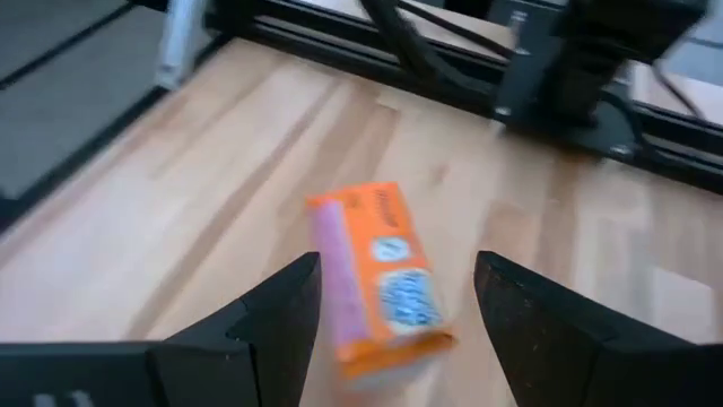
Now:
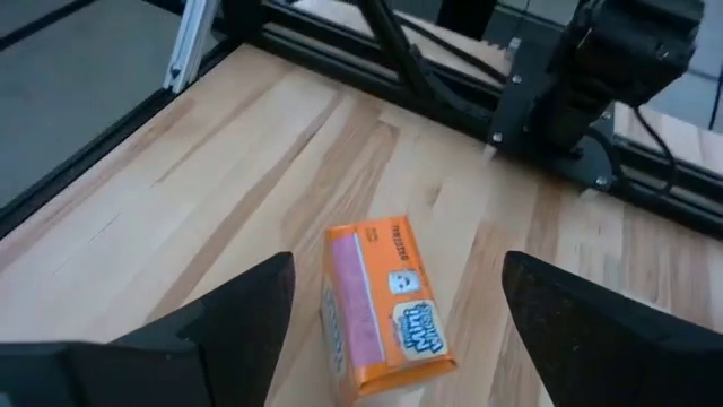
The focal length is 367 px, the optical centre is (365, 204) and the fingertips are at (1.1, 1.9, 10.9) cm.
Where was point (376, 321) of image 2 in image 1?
[359, 292]
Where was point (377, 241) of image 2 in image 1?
[361, 207]
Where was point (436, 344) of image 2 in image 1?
[433, 317]
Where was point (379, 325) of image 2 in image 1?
[363, 296]
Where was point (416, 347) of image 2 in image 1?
[407, 321]
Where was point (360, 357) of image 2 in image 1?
[342, 333]
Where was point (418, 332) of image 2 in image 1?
[409, 304]
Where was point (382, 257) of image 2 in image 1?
[365, 223]
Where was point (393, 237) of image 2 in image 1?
[380, 204]
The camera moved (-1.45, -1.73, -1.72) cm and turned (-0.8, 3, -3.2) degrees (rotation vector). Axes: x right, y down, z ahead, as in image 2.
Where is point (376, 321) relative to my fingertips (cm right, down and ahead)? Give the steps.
Match in image 1: (359, 292)
Lens distortion: small
Without the rotation = (359, 292) rotated by (0.8, -3, 3.2) degrees = (335, 286)
Parallax in x = 335 − 376 = -41 px
Pixels from centre = 335 − 365 = -30 px
Depth = (focal length × move right − pixels from centre × move ahead) / parallax = (367 × (-1.45) − (-30) × (-1.72)) / (-41) = (-532.15 − 51.6) / (-41) = -583.75 / (-41) = 14.2 cm
Right of the camera = (x − centre x) × depth / focal length = (376 − 365) × 14.2 / 367 = 0.4 cm
Down from the camera = (y − centre y) × depth / focal length = (321 − 204) × 14.2 / 367 = 4.5 cm
From the fingertips = (right, down, depth) − fingertips = (0.4, 4.5, 14.2) − (1.1, 1.9, 10.9) = (-0.7, 2.6, 3.3) cm
If I closed now, would that point be between the fingertips? no
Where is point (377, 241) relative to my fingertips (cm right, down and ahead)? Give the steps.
Match in image 1: (361, 207)
Lens distortion: small
Without the rotation = (361, 207) rotated by (0.8, -3, 3.2) degrees = (342, 201)
Parallax in y = 201 − 241 = -40 px
Pixels from centre = 201 − 204 = -3 px
Depth = (focal length × move down − pixels from centre × move ahead) / parallax = (367 × (-1.73) − (-3) × (-1.72)) / (-40) = (-634.91 − 5.16) / (-40) = -640.07 / (-40) = 16.0 cm
Right of the camera = (x − centre x) × depth / focal length = (377 − 365) × 16.0 / 367 = 0.5 cm
Down from the camera = (y − centre y) × depth / focal length = (241 − 204) × 16.0 / 367 = 1.6 cm
From the fingertips = (right, down, depth) − fingertips = (0.5, 1.6, 16.0) − (1.1, 1.9, 10.9) = (-0.6, -0.3, 5.1) cm
If I closed now, would that point be between the fingertips? no
